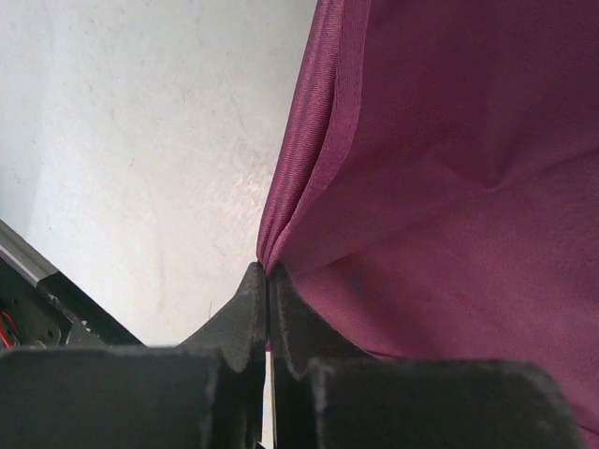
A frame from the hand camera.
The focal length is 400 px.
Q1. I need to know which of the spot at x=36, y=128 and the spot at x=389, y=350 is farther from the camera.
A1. The spot at x=36, y=128

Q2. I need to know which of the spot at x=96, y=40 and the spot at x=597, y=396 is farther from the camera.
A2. The spot at x=96, y=40

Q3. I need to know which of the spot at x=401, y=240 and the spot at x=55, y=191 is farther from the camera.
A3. The spot at x=55, y=191

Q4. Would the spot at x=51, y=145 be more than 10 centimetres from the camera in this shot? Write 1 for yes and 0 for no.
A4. 1

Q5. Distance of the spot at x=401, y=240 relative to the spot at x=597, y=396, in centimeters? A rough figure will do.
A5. Approximately 11 centimetres

